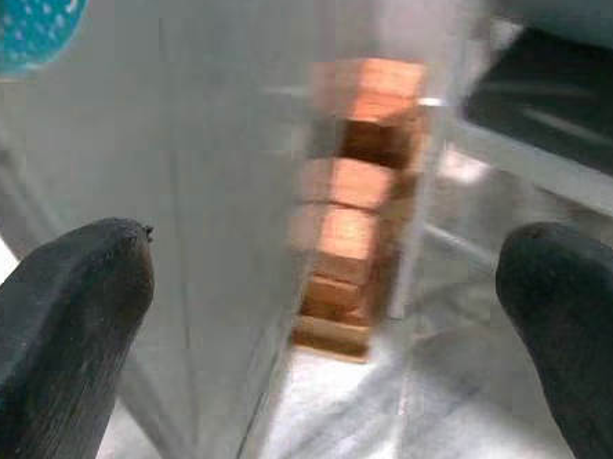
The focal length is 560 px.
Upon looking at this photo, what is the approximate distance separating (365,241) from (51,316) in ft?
2.37

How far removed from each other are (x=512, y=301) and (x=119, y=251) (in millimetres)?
66

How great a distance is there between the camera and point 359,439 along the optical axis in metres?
0.78

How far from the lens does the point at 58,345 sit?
0.07 m

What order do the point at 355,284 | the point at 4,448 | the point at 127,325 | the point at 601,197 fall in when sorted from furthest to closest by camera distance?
1. the point at 355,284
2. the point at 601,197
3. the point at 127,325
4. the point at 4,448

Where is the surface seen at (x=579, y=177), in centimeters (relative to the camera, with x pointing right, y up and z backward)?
(26.7, 5.1, -55.1)

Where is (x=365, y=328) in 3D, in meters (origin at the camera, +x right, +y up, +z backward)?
(0.085, -0.146, -0.827)

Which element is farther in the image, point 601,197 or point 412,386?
point 412,386

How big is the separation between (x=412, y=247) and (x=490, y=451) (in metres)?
0.29

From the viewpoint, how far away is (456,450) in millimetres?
765

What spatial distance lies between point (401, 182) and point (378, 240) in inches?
7.62

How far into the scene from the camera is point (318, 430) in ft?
2.60

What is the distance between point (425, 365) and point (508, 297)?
2.553 feet

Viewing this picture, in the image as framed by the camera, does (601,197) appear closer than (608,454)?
No

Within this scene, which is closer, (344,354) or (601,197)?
(601,197)

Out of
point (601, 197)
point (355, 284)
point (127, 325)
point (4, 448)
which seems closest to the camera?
point (4, 448)

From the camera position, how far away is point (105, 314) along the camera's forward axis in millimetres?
79

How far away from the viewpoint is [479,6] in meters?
0.59

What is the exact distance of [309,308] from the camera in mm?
855

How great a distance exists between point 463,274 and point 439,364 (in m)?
0.17

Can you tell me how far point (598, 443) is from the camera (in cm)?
7.4

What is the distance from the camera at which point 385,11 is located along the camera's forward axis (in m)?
0.99

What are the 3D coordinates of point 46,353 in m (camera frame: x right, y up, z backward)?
(-0.029, -0.014, -0.062)
